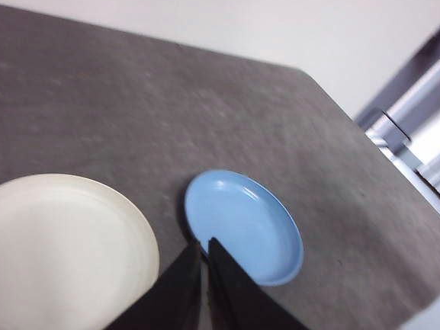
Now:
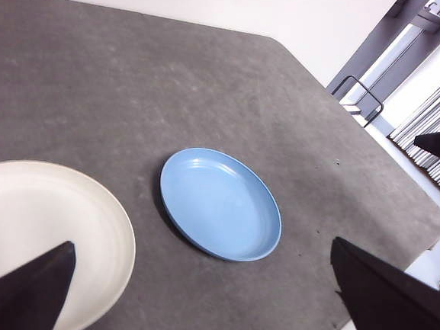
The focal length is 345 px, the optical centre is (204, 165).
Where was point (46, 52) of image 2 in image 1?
[87, 75]
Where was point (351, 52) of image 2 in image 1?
[380, 86]
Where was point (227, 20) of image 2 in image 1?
[257, 51]
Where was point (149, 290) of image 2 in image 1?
hidden
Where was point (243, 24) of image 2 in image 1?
[272, 55]
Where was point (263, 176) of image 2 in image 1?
[286, 202]
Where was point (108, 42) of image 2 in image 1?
[144, 68]
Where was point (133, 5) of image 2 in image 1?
[168, 35]
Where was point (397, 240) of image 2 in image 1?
[423, 277]
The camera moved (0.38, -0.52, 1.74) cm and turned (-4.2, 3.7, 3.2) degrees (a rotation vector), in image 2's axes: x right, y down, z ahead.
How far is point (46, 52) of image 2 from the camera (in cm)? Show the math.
Match in image 1: (87, 75)
Lens distortion: small
With the camera's turn undone = (87, 75) rotated by (4.2, -3.7, -3.2) degrees = (53, 52)
Parallax in x = 53 − 46 = 7 px, too small to triangulate
Depth ≈ 58.3 cm
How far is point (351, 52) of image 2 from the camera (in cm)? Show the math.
Match in image 1: (380, 86)
Lens distortion: small
With the camera's turn undone = (380, 86) rotated by (4.2, -3.7, -3.2) degrees = (351, 53)
Parallax in y = 53 − 52 = 1 px, too small to triangulate
Depth ≈ 158.1 cm
